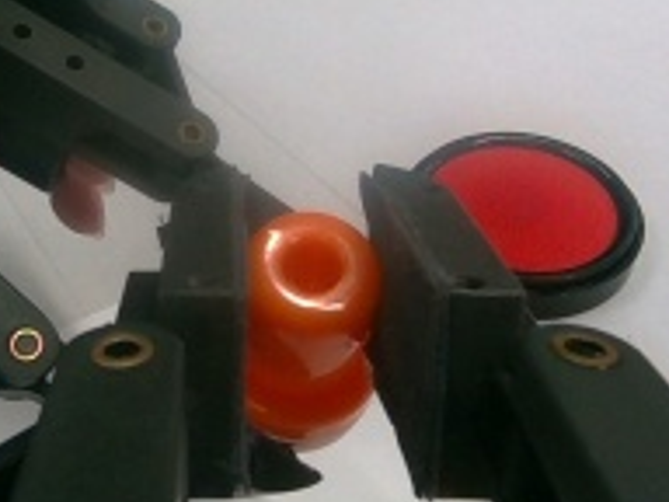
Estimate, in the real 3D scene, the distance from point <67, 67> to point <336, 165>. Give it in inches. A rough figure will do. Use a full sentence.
The distance of point <67, 67> from point <336, 165> is about 6 inches.
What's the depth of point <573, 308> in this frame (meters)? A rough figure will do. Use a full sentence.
Point <573, 308> is at a depth of 0.22 meters.
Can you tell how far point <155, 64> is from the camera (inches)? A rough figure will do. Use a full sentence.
From the lens, point <155, 64> is about 5 inches away.
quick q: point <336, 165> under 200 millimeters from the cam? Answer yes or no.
no
